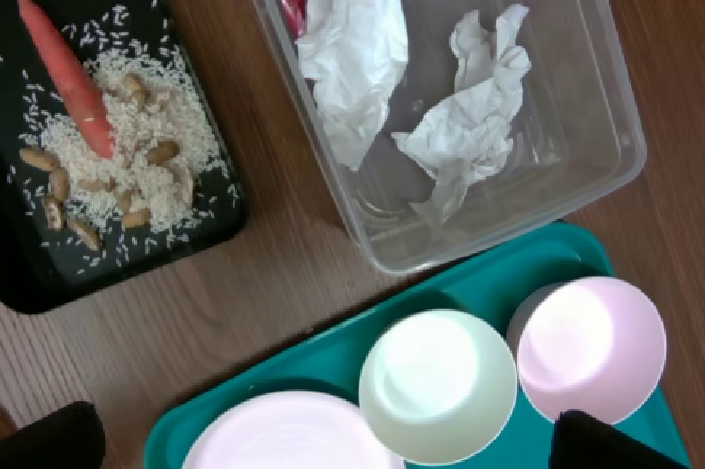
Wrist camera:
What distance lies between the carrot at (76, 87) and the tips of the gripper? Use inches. 12.7
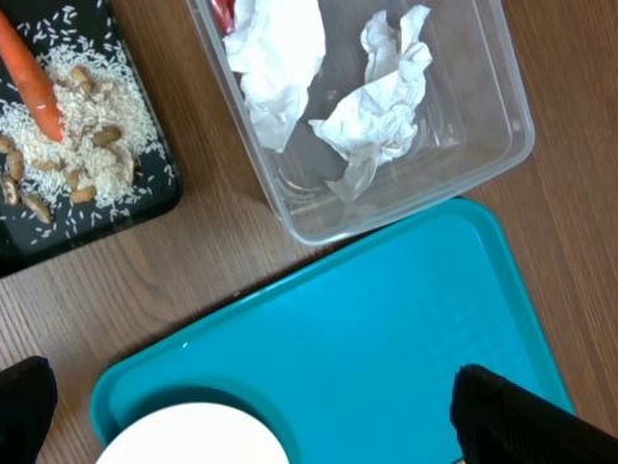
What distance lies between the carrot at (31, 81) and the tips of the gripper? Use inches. 12.6
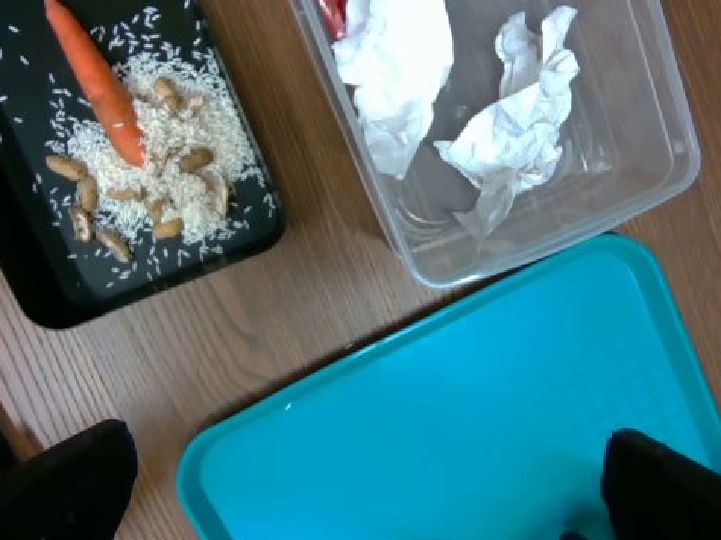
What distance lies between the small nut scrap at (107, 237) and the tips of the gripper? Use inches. 12.7
